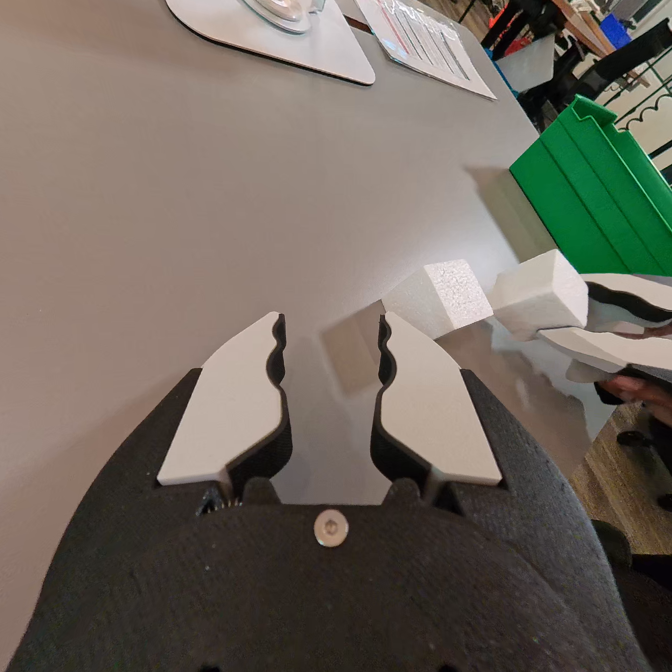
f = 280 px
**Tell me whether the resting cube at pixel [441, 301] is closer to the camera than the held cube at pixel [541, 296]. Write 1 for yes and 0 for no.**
1

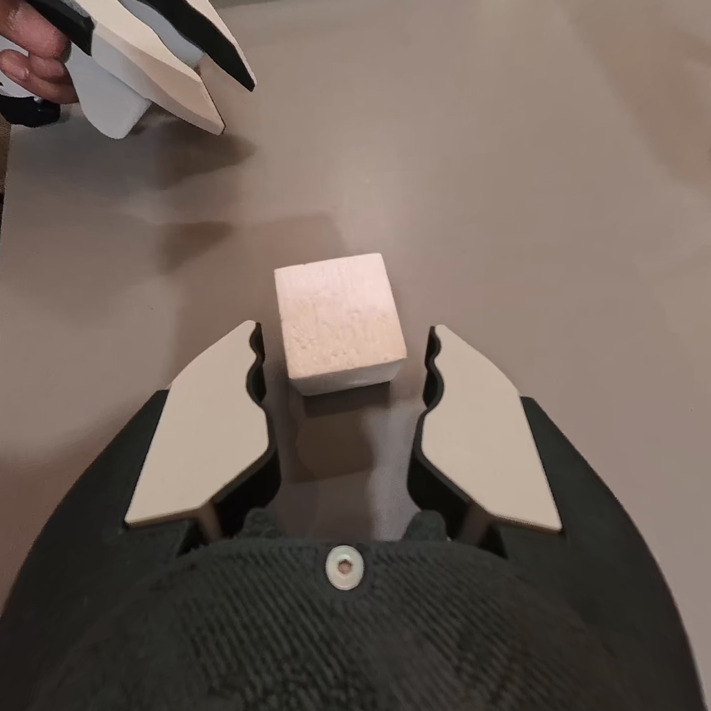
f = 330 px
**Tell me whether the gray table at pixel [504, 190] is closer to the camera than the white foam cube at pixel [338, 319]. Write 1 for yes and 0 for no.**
0

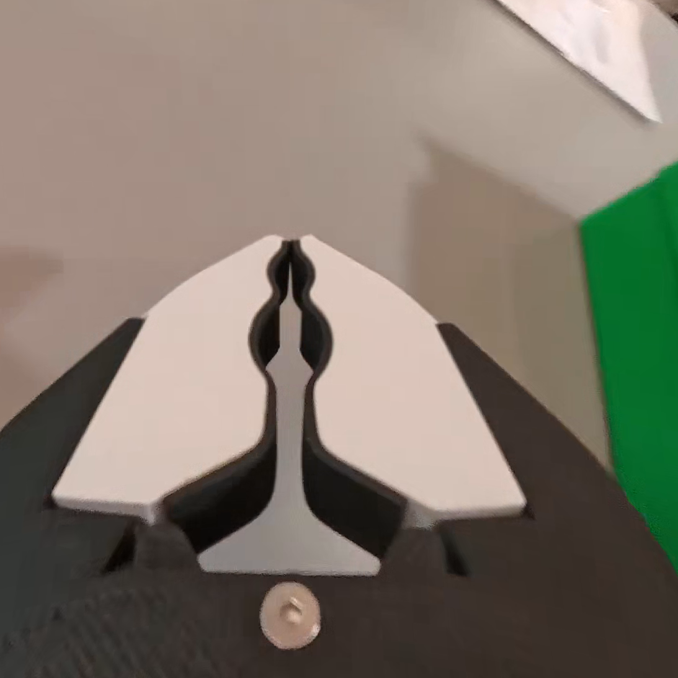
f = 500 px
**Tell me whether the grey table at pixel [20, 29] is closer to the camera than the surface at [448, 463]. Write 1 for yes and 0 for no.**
0

